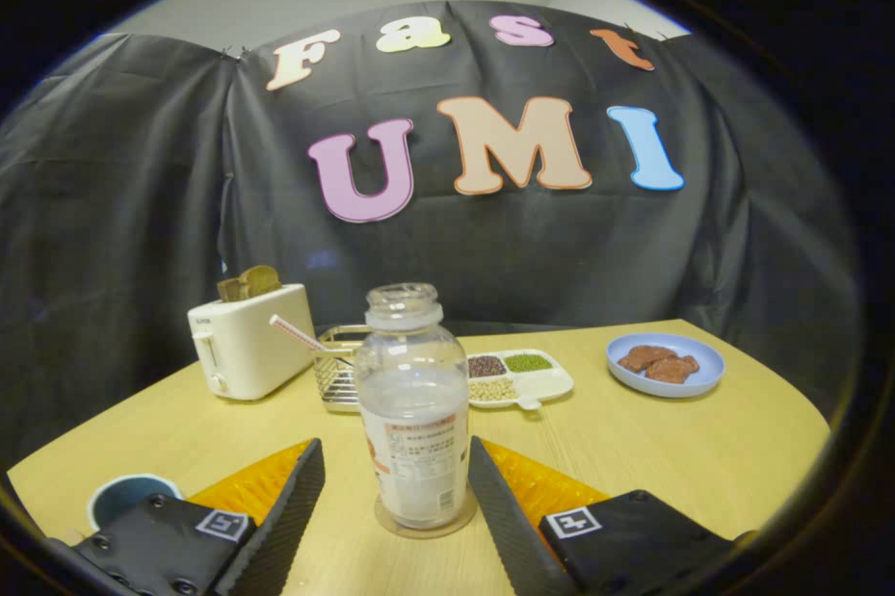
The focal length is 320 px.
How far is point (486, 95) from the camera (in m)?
0.57
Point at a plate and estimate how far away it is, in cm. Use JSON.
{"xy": [623, 372], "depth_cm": 31.9}
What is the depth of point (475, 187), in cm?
66.0
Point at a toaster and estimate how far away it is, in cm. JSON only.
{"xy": [251, 342], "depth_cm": 41.0}
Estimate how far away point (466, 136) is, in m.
0.62
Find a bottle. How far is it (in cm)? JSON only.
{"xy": [412, 407], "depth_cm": 14.1}
